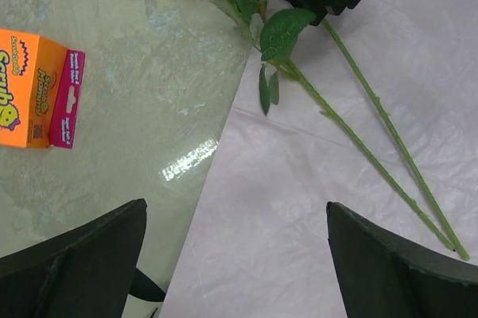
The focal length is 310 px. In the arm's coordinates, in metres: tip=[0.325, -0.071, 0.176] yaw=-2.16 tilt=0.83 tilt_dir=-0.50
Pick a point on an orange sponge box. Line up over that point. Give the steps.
Orange sponge box: at (29, 61)
Going straight down, the gripper lands at: (256, 178)
Error right in the picture ≈ -0.202 m
Error up in the picture ≈ 0.107 m
Picture right, in the arm's axes = (cos(yaw), sin(yaw)) = (cos(-2.16), sin(-2.16)) = (-0.556, -0.831)
Picture up, in the arm's axes = (-sin(yaw), cos(yaw)) = (0.831, -0.556)
Move = error right × picture right + error up × picture up = -0.202 × (-0.556, -0.831) + 0.107 × (0.831, -0.556) = (0.201, 0.108) m
Goal = tip + move = (0.325, -0.071) + (0.201, 0.108) = (0.526, 0.037) m
Distance to move = √(0.201² + 0.108²) = 0.228 m
Lined up before moving (within 0.02 m)? 0.228 ≥ 0.02, so no
